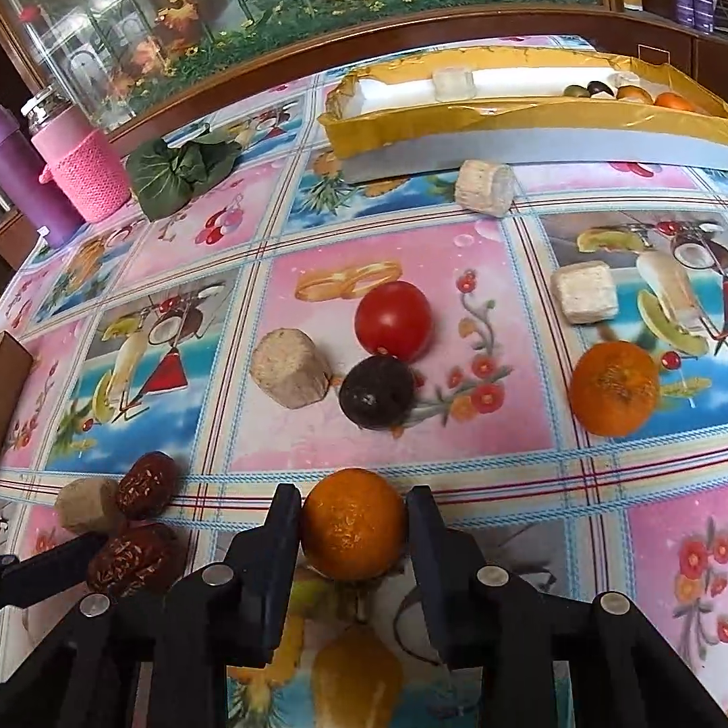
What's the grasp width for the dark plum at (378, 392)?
2.6 centimetres
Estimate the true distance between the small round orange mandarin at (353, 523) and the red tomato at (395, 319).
7.4 centimetres
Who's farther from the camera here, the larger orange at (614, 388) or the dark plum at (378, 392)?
the dark plum
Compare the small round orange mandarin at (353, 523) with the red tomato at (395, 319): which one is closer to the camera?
the small round orange mandarin
